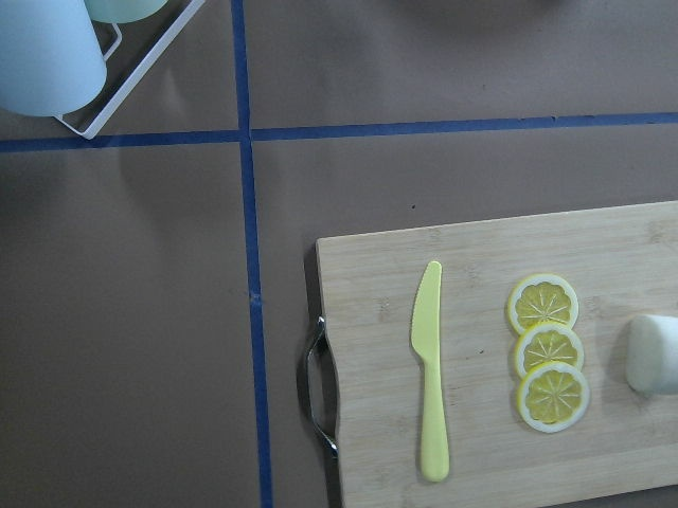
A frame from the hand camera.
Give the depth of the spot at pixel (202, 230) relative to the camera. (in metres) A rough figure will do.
0.40 metres
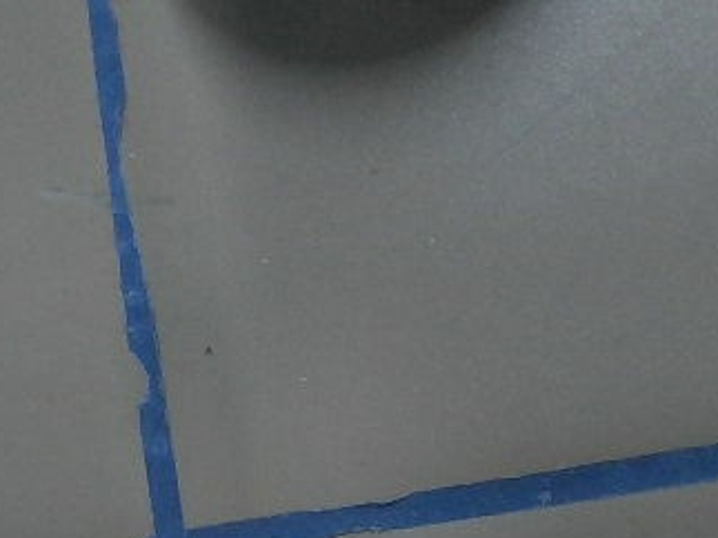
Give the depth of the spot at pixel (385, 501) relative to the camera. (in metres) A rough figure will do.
0.30 metres
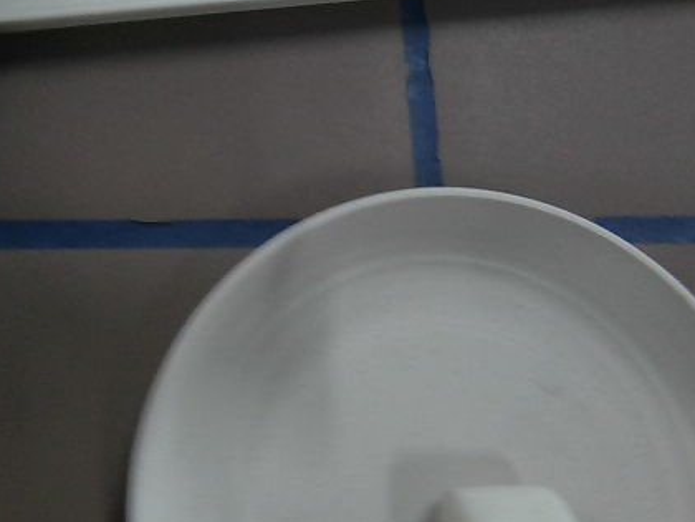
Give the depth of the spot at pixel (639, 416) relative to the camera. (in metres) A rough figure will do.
0.27 metres
